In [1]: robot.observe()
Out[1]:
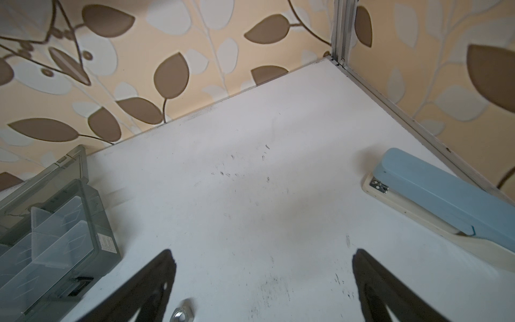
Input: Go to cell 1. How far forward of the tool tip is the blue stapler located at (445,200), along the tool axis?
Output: 0.085 metres.
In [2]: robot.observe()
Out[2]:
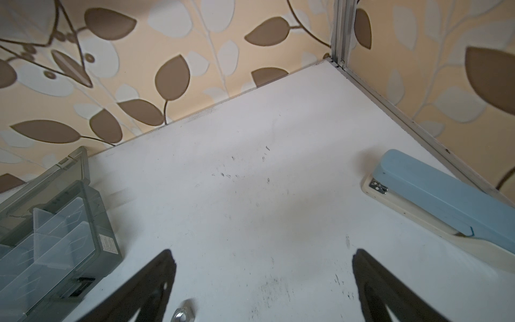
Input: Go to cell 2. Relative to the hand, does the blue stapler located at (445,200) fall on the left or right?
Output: Right.
